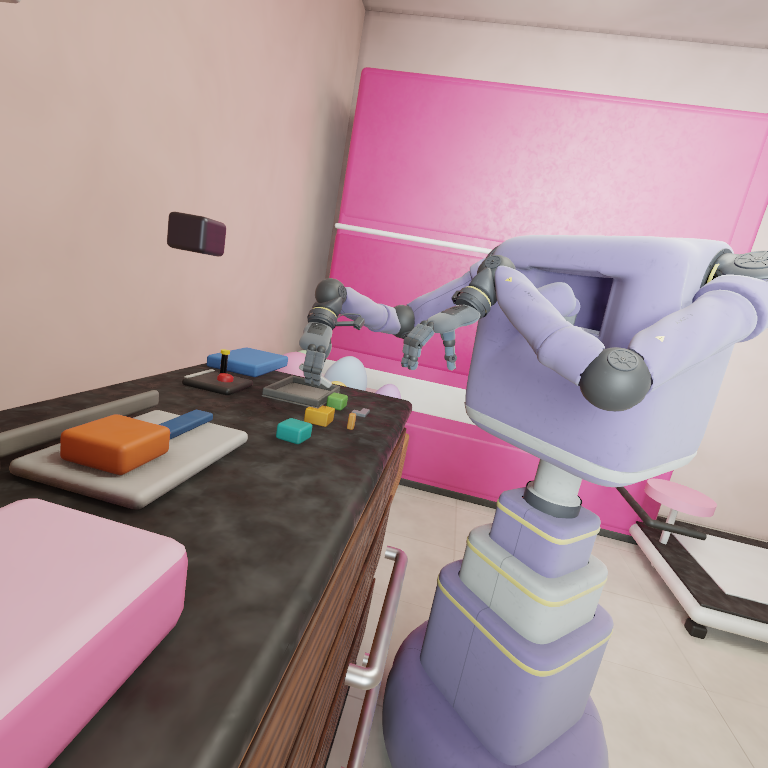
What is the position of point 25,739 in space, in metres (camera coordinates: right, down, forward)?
(-0.179, 0.178, 0.216)

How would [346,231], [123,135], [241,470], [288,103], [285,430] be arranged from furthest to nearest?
[346,231] → [288,103] → [123,135] → [285,430] → [241,470]

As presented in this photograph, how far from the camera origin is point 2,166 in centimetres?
90.5

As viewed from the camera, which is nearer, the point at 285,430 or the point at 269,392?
the point at 285,430

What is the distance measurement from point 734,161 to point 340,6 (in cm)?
215.9

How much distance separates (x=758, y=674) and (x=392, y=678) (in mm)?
1507

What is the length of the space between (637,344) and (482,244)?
73.00 inches

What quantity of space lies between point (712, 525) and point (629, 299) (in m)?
3.029

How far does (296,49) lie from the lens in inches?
78.21

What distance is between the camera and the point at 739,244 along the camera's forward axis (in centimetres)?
211.1

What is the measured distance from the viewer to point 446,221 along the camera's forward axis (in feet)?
7.645

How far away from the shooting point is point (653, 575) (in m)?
2.185

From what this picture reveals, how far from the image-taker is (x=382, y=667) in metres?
0.524

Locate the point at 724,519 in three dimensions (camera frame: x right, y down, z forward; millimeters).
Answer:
(2262, 900, 2877)

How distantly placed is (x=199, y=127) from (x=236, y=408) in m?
1.124

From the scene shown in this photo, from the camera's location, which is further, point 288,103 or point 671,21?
point 671,21

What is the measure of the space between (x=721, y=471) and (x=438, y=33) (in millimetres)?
3309

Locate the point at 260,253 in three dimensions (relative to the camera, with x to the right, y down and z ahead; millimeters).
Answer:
(-591, -624, 2071)

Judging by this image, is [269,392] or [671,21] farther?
[671,21]

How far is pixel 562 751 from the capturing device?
99.4cm

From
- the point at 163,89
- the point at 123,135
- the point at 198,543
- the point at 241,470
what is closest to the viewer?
the point at 198,543

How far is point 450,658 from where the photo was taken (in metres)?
1.063

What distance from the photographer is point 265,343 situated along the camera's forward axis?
234.3 centimetres
